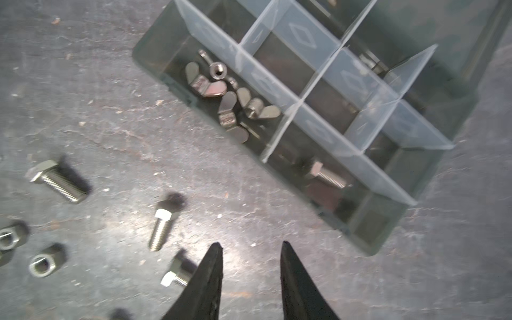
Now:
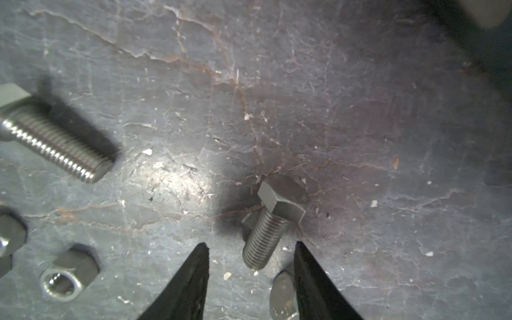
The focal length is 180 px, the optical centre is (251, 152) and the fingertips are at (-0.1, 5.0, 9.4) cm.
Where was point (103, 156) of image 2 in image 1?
[82, 192]
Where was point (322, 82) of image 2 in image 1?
[188, 159]
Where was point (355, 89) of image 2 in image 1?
[203, 162]
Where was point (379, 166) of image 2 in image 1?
[219, 196]
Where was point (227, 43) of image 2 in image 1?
[147, 144]
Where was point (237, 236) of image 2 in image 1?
[148, 236]
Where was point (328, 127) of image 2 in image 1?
[193, 178]
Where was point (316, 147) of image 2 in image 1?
[188, 187]
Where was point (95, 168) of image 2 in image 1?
[78, 197]
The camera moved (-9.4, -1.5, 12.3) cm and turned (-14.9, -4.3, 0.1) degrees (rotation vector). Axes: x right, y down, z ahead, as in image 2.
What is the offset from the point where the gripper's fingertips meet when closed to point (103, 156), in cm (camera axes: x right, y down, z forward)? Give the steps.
Match in image 1: (82, 192)
Lens distortion: small, but non-square pixels can throw off triangulation
Depth by eye ≈ 9.3 cm
Right of the camera = (x − centre x) × depth / focal length = (103 − 251) × 9.3 / 180 = -7.6 cm
Down from the camera = (y − centre y) × depth / focal length = (156 − 152) × 9.3 / 180 = 0.2 cm
Offset = (right, down, depth) − fingertips = (-7.6, 0.2, 9.3) − (-0.1, 5.0, 9.4) = (-7.5, -4.8, -0.1) cm
Would the fingertips close on that exact spot? no
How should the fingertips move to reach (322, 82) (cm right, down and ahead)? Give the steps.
Match in image 1: (188, 159)
Lens distortion: small
Without the rotation = (188, 159) rotated by (14.9, 4.3, -0.1) degrees = (202, 112)
Parallax in x = 202 − 322 = -120 px
Pixels from centre = 202 − 251 = -49 px
Depth = (focal length × move right − pixels from centre × move ahead) / parallax = (180 × (-9.4) − (-49) × 12.3) / (-120) = (-1692 − (-602.7)) / (-120) = -1089.3 / (-120) = 9.1 cm
Right of the camera ≈ 3.6 cm
Down from the camera ≈ -3.3 cm
Offset = (right, down, depth) − fingertips = (3.6, -3.3, 9.1) − (-0.1, 5.0, 9.4) = (3.7, -8.3, -0.3) cm
Would the fingertips close on that exact spot? no
